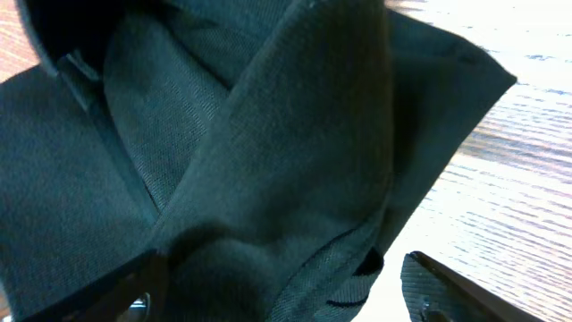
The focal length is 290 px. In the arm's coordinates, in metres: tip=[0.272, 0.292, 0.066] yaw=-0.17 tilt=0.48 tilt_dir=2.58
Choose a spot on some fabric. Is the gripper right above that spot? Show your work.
Fabric: at (235, 134)
Where the gripper would land: (292, 255)
Gap right in the picture ≈ -0.013 m
Gap up in the picture ≈ 0.044 m
Picture right, in the arm's axes = (cos(yaw), sin(yaw)) = (cos(-0.17), sin(-0.17)) = (0.986, -0.169)
Picture up, in the arm's axes = (-sin(yaw), cos(yaw)) = (0.169, 0.986)
Move = gap right × picture right + gap up × picture up = -0.013 × (0.986, -0.169) + 0.044 × (0.169, 0.986) = (-0.005, 0.046) m
New position = tip + move = (0.272, 0.292) + (-0.005, 0.046) = (0.267, 0.338) m
Length of the move = √((-0.005)² + 0.046²) = 0.046 m
Lined up (within 0.02 m)? 0.046 ≥ 0.02, so no
